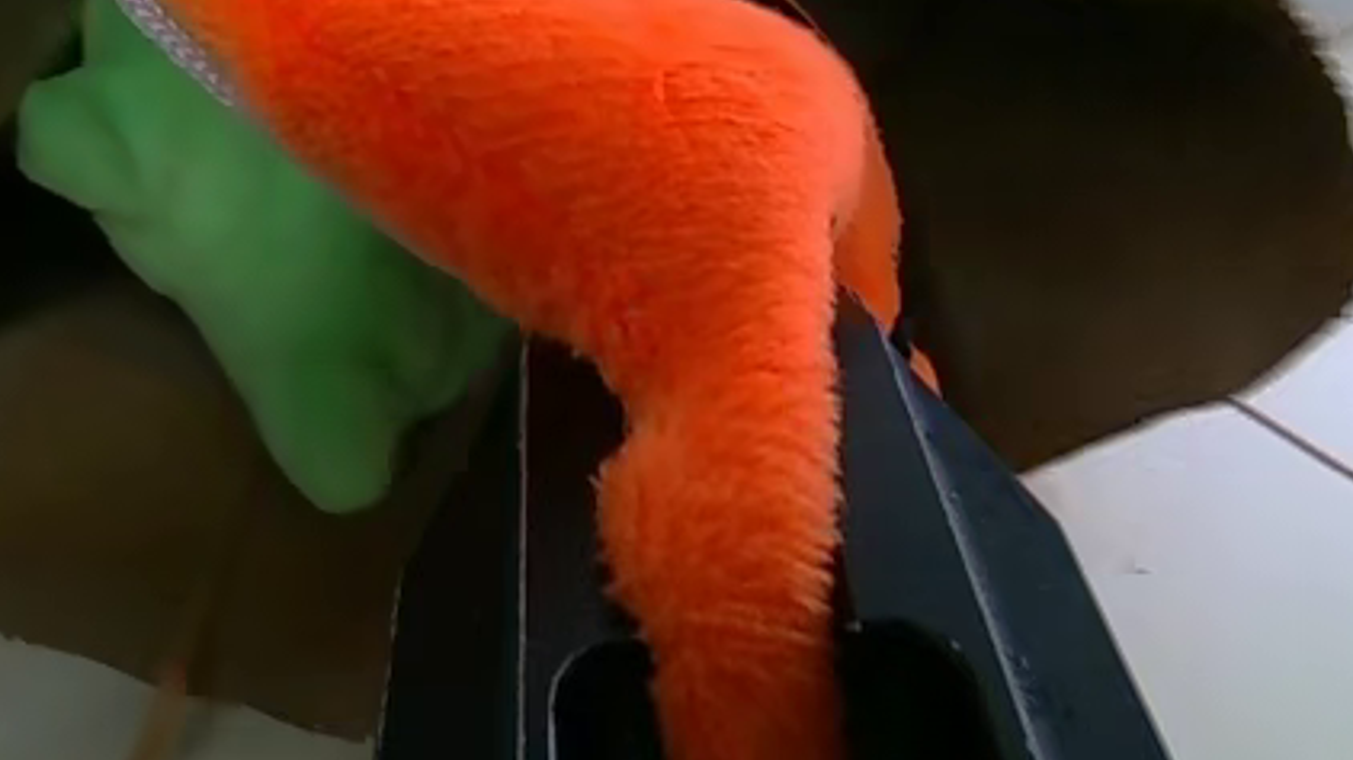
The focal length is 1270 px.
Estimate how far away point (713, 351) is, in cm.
6.4
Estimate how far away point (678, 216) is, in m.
0.067
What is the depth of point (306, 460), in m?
0.173
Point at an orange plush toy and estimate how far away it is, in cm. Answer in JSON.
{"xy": [630, 152], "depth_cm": 6.9}
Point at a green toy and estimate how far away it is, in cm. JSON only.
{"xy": [347, 341], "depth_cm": 16.6}
